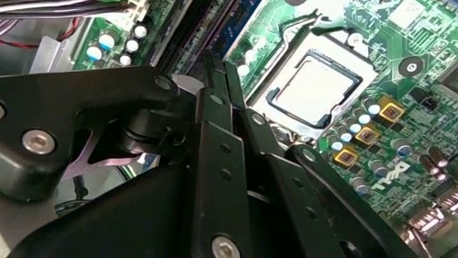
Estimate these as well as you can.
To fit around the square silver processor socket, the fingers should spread 0.055 m.
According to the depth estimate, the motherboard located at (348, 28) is 0.181 m from the camera.
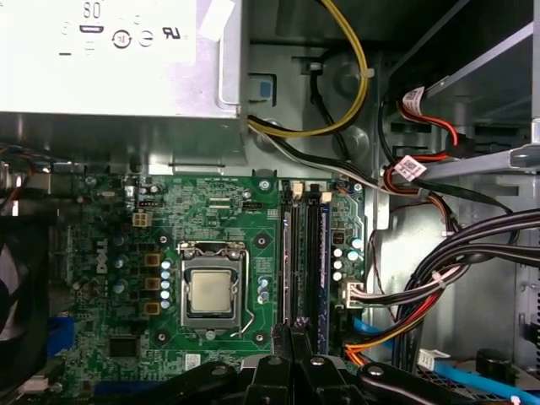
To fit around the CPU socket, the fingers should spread 0.045 m.
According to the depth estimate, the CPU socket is 0.253 m from the camera.
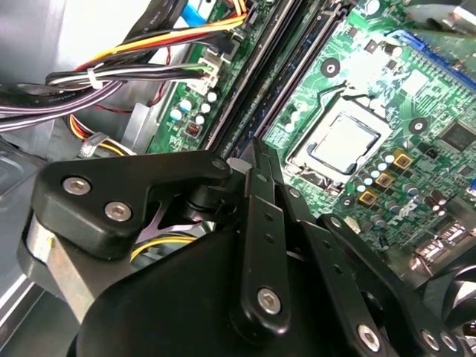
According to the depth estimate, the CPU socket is 0.203 m from the camera.
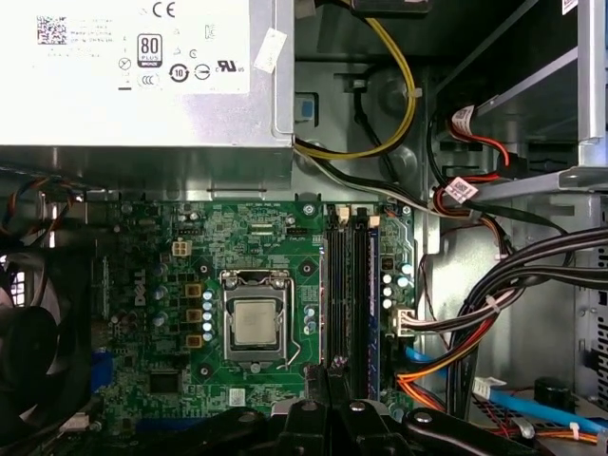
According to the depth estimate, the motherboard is 0.271 m from the camera.
